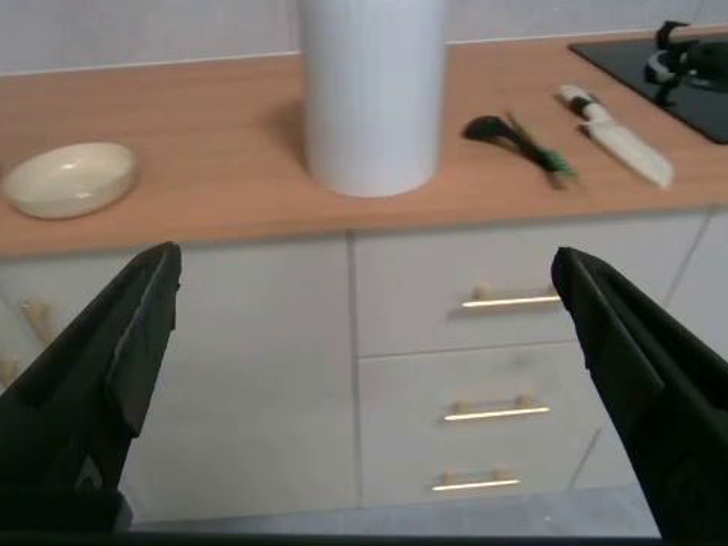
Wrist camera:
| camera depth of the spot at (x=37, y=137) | 664 mm |
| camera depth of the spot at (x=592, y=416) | 817 mm |
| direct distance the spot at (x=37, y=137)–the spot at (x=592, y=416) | 930 mm |
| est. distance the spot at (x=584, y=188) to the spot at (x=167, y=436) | 660 mm |
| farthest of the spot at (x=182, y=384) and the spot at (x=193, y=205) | the spot at (x=182, y=384) |
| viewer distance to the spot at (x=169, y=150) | 615 mm |
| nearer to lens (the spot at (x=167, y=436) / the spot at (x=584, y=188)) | the spot at (x=584, y=188) |
